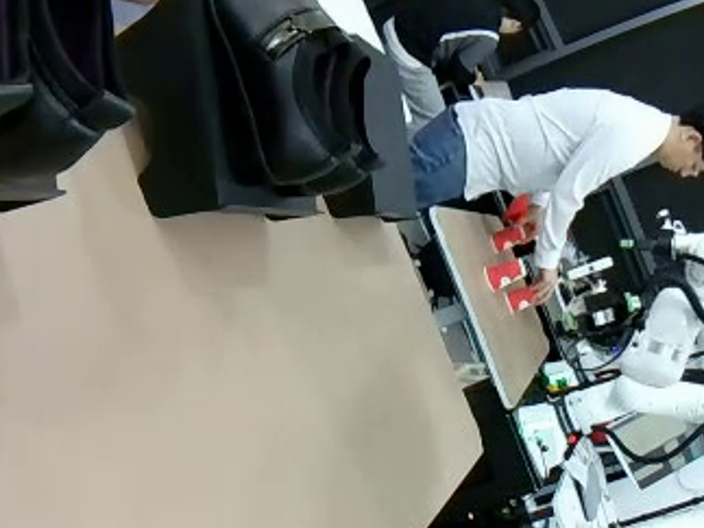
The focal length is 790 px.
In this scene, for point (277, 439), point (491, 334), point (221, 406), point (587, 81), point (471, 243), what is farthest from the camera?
point (587, 81)

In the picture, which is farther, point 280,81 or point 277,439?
point 277,439

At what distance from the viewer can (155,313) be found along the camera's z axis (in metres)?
0.587

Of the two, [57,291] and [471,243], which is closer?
[57,291]

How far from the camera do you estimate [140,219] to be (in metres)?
0.619

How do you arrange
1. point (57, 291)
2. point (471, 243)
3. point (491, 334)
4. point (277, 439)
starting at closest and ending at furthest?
point (57, 291) < point (277, 439) < point (491, 334) < point (471, 243)

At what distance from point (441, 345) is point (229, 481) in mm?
711

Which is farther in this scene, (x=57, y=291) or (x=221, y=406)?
(x=221, y=406)

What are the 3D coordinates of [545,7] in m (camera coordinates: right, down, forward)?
(1.128, -1.567, 4.517)

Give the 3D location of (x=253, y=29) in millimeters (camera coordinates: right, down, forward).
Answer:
(-81, -191, 623)

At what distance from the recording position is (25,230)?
1.598ft

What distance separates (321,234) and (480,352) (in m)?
1.245

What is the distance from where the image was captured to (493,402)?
213.7 centimetres

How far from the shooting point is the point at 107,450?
474mm

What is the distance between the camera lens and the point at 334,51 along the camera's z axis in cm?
66.8

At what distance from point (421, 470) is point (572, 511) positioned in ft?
5.091

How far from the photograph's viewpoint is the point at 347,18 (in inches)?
62.62

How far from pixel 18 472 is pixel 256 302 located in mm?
364

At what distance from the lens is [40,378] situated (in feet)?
1.457

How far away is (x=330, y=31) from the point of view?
25.49 inches

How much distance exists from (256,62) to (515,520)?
6.338 feet

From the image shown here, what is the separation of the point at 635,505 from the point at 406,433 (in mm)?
2677

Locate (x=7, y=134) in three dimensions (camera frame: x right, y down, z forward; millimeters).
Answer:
(-154, -61, 330)
